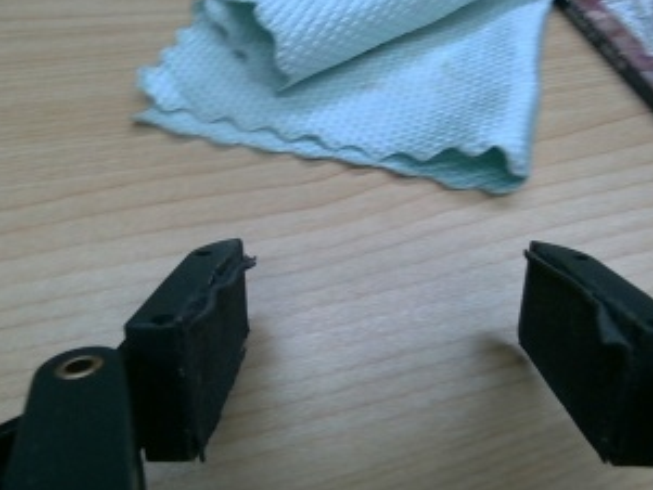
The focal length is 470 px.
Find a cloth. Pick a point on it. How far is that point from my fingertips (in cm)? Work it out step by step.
Where the fingertips would meet: pixel (381, 274), depth ~ 11.2 cm
Cloth: pixel (372, 76), depth ~ 15.5 cm
Ahead = object depth - fingertip depth = 15.5 - 11.2 = 4.3 cm
Right of the fingertips ~ 0.1 cm
Down from the fingertips ~ -6.3 cm
Straight-line distance = sqrt(ahead**2 + right**2 + down**2) = sqrt(4.3**2 + 0.1**2 + (-6.3)**2) = 7.6 cm
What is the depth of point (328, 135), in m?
0.139
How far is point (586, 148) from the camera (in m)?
0.141
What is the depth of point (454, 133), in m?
0.131
